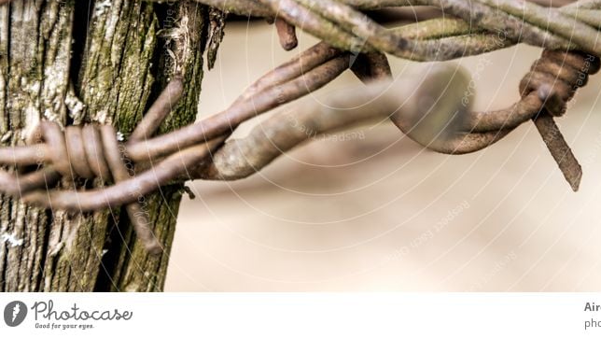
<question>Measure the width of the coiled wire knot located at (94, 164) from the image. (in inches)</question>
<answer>0.8 inches</answer>
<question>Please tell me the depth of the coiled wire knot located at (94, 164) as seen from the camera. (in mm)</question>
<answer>174 millimetres</answer>
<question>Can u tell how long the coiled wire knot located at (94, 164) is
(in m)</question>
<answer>0.032 metres</answer>
